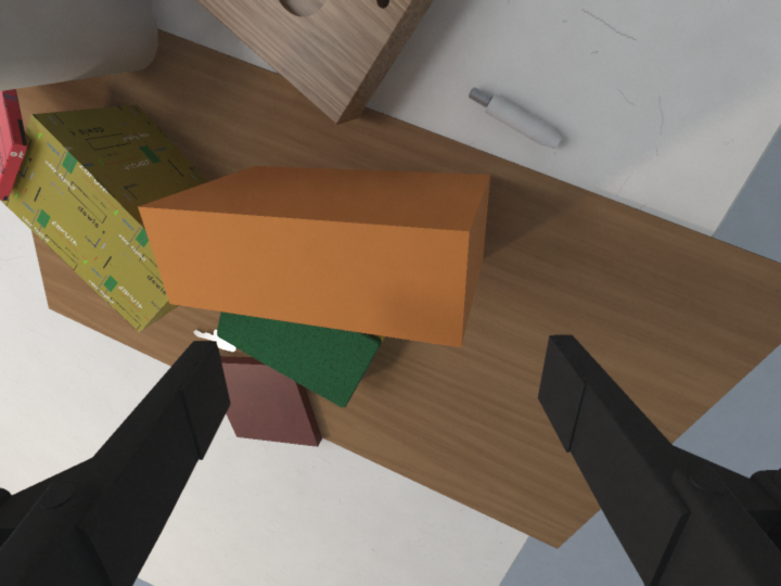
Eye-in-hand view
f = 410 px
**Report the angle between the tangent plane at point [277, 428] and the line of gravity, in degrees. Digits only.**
90

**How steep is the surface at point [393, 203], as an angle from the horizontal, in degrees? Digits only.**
90

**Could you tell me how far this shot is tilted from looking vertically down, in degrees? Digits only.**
33

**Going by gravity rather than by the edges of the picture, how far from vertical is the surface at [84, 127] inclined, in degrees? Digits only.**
0

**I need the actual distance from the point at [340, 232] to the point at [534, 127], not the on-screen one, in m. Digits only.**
0.11

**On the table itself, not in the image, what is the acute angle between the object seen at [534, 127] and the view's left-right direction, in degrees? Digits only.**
26

